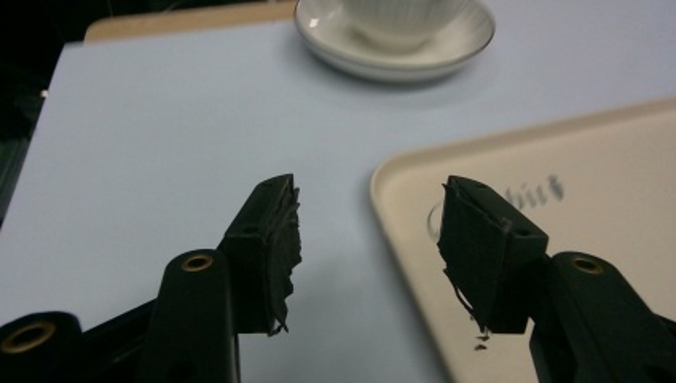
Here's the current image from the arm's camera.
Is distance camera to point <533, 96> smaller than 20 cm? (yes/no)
No
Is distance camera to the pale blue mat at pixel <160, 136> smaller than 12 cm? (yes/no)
No
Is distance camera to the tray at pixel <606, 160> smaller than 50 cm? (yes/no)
Yes
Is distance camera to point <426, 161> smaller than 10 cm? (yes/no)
No
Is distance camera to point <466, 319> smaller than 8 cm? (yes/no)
No
